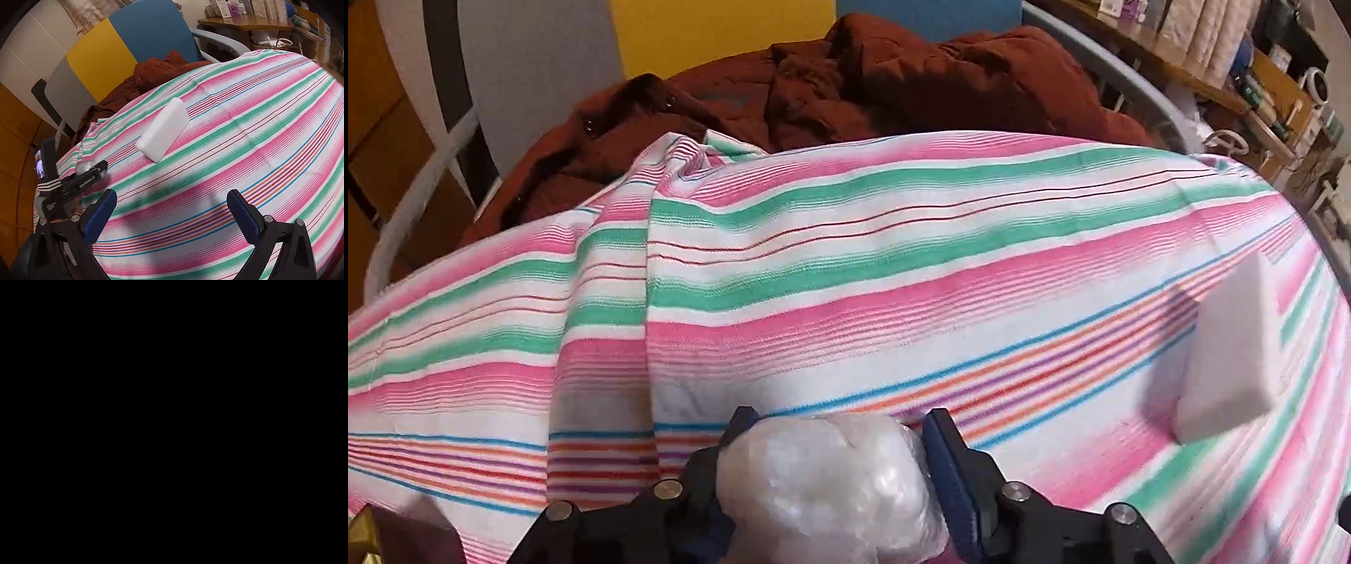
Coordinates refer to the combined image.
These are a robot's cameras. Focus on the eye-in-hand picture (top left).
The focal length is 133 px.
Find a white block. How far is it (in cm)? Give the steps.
Position in the image: (163, 131)
Endpoints: (145, 155), (184, 104)
Apparent span = sqrt((184 - 145)^2 + (155 - 104)^2) = 64 px
True span ≈ 9.8 cm
Distance from the camera = focal length * true span / apparent span = 133 * 9.8 / 64 = 20.4 cm
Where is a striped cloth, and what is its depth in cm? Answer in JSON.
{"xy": [247, 129], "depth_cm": 18.3}
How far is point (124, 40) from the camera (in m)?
0.522
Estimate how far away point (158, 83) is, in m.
0.317
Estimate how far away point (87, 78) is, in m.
0.628
